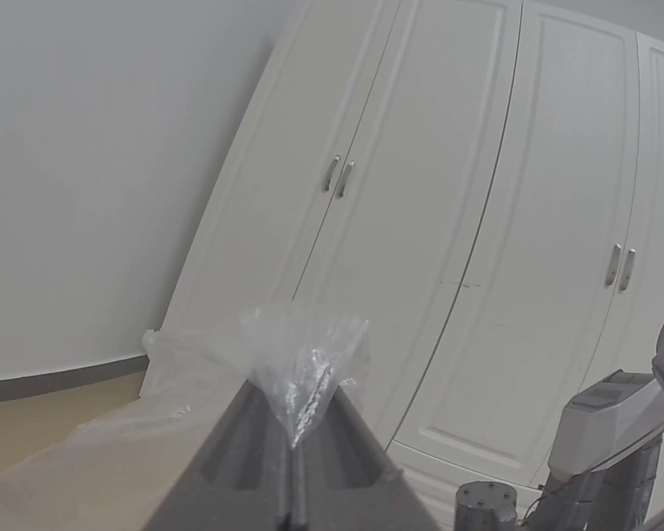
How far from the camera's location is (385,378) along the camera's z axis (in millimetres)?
861

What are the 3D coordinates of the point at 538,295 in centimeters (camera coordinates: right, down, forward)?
(51.6, 9.2, 77.4)

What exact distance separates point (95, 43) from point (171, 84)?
30.1 cm

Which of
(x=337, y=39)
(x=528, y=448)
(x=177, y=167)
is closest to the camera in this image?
(x=528, y=448)

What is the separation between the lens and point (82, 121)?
64.9 cm

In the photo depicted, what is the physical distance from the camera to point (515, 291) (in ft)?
2.586

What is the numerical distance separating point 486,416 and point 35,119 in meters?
1.330

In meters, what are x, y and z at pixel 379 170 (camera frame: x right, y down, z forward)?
(0.134, -0.255, 0.877)

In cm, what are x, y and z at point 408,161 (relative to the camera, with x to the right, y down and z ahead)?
(21.4, -27.4, 85.7)

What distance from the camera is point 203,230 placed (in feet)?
3.279

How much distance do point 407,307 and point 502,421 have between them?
15.34 inches

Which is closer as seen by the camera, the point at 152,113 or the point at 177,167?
the point at 152,113

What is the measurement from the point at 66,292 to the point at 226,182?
628mm

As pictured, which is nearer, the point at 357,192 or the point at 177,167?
the point at 357,192

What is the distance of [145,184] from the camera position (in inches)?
37.43

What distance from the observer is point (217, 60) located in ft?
3.229

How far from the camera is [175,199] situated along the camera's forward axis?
1116 millimetres

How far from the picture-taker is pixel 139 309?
1178mm

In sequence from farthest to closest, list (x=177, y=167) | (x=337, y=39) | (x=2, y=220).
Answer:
1. (x=177, y=167)
2. (x=337, y=39)
3. (x=2, y=220)

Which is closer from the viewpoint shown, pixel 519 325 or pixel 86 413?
pixel 519 325

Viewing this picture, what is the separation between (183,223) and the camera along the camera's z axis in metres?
1.216

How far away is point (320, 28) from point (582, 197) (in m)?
0.956

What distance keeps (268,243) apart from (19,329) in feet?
2.633
